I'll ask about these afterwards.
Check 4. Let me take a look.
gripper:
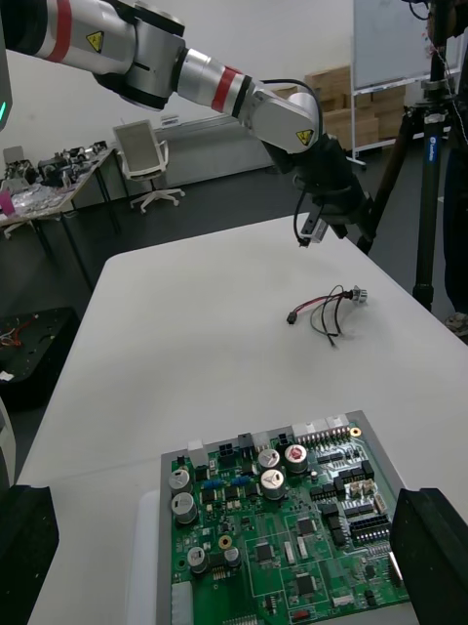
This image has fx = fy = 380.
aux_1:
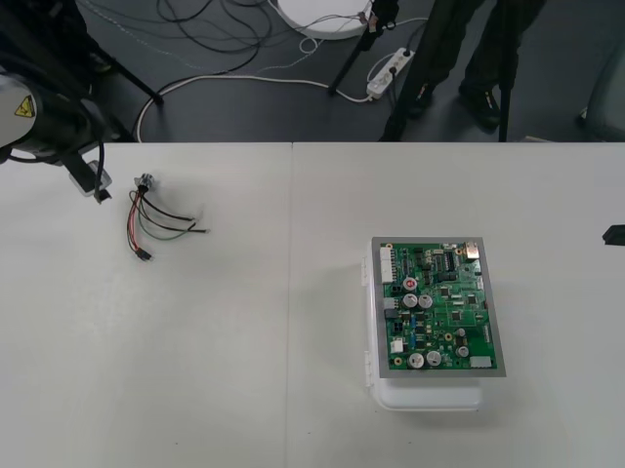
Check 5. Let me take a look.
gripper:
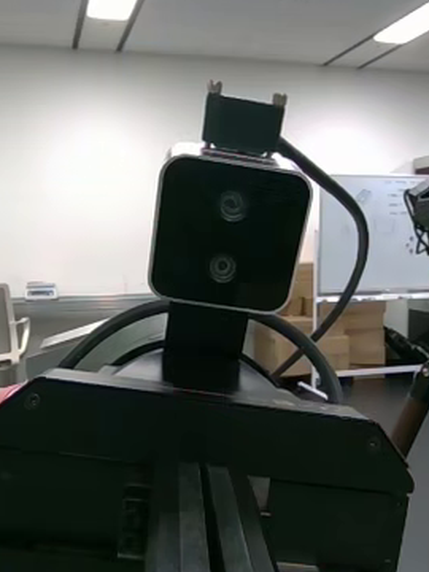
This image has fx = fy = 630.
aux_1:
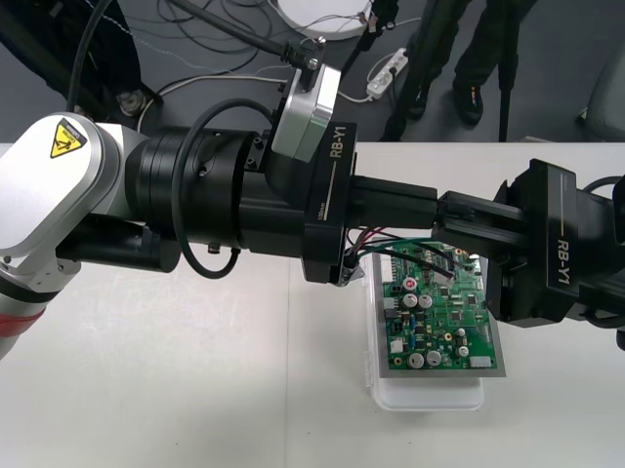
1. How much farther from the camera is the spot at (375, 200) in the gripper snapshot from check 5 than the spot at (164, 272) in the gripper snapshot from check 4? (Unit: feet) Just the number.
12.3
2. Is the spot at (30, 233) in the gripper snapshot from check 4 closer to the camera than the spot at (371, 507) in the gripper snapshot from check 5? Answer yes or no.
no
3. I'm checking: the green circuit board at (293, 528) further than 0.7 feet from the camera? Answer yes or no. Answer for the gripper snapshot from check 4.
yes
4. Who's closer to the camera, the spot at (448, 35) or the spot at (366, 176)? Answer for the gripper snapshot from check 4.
spot at (448, 35)
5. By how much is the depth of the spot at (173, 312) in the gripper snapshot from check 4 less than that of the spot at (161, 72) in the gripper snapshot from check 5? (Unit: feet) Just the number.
13.7
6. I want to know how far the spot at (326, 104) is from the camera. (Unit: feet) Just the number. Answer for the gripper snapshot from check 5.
17.8
